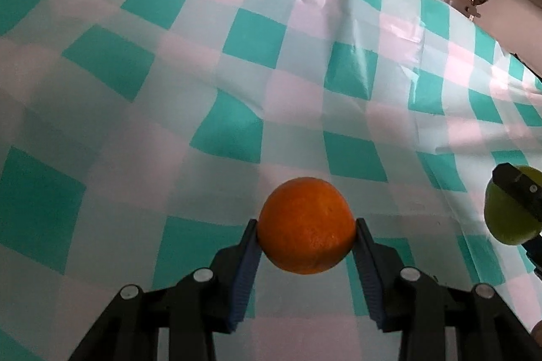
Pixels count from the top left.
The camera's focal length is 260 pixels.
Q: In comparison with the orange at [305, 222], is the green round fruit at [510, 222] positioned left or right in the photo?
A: right
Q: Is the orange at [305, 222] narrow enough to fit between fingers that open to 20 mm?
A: No
